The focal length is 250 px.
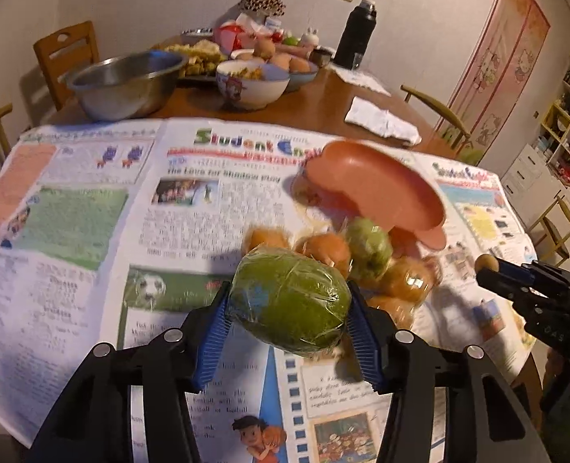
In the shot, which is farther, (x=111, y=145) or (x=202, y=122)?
(x=202, y=122)

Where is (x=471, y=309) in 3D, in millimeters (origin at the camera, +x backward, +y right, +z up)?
(-201, 193, -82)

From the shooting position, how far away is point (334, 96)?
19.11 inches

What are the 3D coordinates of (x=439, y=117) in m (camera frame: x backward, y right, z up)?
(-1.460, 1.125, 0.825)

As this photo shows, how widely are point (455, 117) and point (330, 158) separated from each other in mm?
1183

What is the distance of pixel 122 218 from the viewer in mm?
181

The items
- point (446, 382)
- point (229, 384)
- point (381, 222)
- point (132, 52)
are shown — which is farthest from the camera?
point (132, 52)

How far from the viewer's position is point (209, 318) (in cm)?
8.9

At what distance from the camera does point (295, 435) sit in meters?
0.114

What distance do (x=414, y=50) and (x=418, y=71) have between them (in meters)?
0.150

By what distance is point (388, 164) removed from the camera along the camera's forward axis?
0.981ft

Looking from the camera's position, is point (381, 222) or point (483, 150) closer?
point (381, 222)

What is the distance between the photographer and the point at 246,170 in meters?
0.251

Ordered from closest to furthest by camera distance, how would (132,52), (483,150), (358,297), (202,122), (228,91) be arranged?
(358,297) → (202,122) → (228,91) → (132,52) → (483,150)

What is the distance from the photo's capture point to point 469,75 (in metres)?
1.148

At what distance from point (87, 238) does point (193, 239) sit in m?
0.094

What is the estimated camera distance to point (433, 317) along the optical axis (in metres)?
0.186

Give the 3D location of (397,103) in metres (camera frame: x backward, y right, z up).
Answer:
(-0.607, 0.320, 0.364)

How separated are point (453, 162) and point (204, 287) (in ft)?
1.563

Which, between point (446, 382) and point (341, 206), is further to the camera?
point (341, 206)

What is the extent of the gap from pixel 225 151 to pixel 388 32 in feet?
4.360

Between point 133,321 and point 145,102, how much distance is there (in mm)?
272

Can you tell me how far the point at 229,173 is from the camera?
241mm
